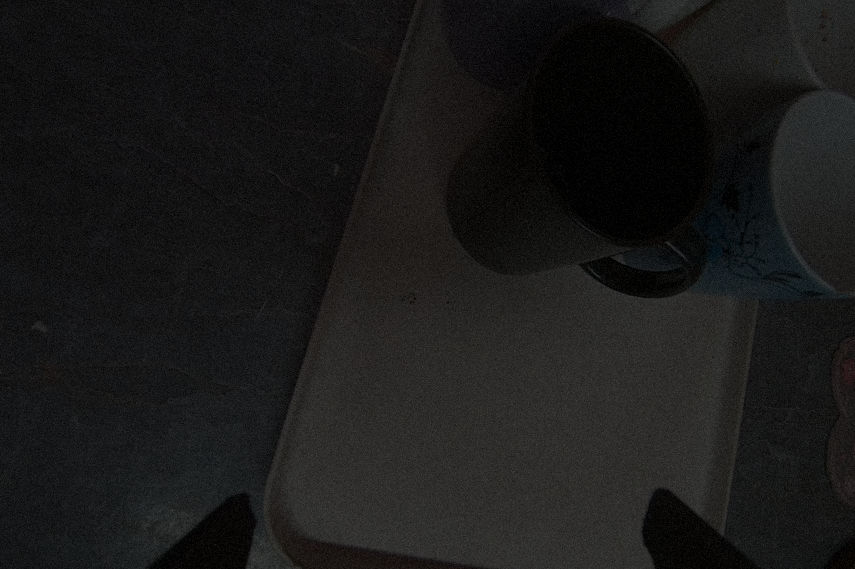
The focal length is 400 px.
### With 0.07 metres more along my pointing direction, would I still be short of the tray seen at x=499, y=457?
yes

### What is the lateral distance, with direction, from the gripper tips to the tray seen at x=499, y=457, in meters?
Just about 0.030 metres right.

